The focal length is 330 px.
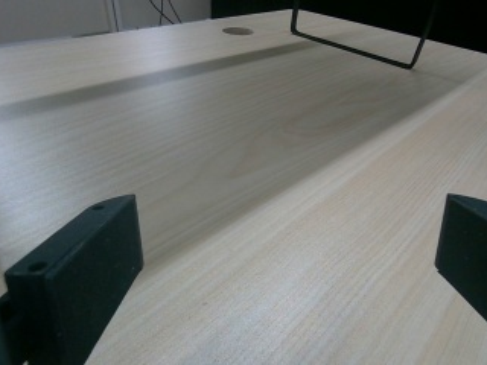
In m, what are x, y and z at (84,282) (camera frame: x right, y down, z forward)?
(-0.032, 0.020, 0.069)

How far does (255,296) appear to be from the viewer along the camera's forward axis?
17.3cm

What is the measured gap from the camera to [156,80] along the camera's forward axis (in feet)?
1.311

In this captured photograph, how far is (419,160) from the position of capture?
0.286 metres

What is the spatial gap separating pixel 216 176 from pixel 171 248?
7.7cm

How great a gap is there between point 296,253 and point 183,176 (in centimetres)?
10.5

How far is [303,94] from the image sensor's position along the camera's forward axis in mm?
388

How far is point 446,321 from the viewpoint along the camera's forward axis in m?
0.164

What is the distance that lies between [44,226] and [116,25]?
1868mm

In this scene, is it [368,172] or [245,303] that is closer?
[245,303]

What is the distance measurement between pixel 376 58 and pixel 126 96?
0.395 meters

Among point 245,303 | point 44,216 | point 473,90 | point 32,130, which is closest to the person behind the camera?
point 245,303

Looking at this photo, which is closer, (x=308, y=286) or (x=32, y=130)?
(x=308, y=286)

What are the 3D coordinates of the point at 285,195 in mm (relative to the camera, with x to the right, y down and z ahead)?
(31, 9, 240)

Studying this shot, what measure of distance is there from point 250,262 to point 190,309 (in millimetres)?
43

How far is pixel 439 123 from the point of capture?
34.8 centimetres

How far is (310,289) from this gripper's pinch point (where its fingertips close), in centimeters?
8.4

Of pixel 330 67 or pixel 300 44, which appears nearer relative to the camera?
pixel 330 67

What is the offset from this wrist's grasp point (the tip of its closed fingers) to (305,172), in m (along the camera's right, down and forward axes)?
(0.034, -0.015, 0.150)

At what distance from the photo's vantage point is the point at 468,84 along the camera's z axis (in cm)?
45.4

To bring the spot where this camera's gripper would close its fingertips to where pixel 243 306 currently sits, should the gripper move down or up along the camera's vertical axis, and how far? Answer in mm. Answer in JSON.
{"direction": "down", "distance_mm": 55}

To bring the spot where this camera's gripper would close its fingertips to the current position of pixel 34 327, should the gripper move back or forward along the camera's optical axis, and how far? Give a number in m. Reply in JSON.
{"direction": "back", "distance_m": 0.052}

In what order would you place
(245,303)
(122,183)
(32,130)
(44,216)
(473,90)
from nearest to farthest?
(245,303), (44,216), (122,183), (32,130), (473,90)

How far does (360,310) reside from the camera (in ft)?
0.548

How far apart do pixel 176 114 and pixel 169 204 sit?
0.440ft

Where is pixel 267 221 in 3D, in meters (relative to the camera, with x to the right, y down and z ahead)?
(0.016, 0.025, 0.217)

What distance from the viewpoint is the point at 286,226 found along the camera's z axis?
21.4 cm
